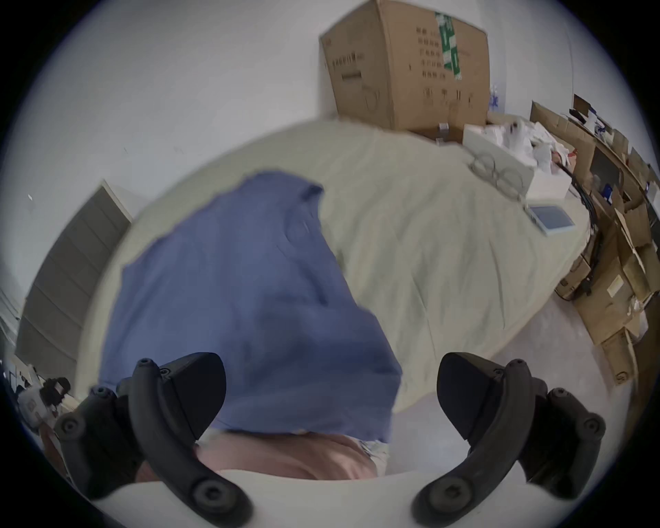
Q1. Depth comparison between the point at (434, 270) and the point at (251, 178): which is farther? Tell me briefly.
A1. The point at (251, 178), by depth.

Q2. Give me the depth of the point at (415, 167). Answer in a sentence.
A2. I'd estimate 0.365 metres.

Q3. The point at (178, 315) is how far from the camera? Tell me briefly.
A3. Maybe 0.256 metres.

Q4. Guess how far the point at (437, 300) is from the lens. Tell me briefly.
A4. 0.194 metres or so.

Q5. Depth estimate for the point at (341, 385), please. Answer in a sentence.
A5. I'd say 0.168 metres.

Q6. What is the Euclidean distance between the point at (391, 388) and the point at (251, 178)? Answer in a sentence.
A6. My estimate is 0.518 metres.

